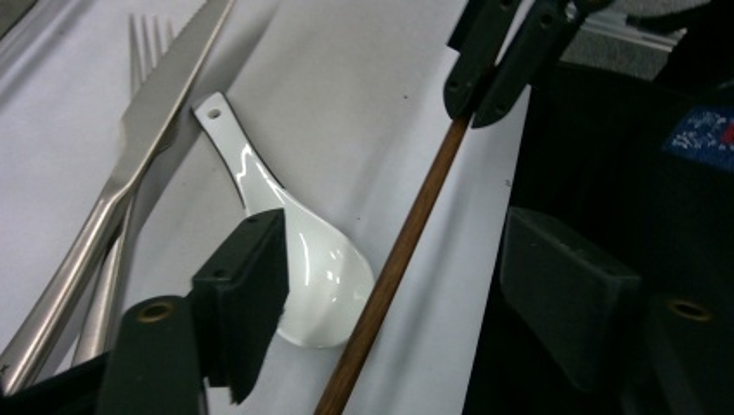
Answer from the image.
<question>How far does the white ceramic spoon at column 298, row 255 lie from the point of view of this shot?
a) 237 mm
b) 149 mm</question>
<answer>b</answer>
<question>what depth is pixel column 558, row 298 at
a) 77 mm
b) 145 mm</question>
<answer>a</answer>
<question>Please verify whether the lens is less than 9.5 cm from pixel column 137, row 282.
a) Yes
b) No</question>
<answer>b</answer>
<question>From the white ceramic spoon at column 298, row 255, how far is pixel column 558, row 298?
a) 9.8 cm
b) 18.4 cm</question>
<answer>a</answer>
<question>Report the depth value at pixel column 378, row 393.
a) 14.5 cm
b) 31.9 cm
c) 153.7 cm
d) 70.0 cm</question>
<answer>a</answer>
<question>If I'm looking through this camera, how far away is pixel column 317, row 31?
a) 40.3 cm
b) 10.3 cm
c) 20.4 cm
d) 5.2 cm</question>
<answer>c</answer>
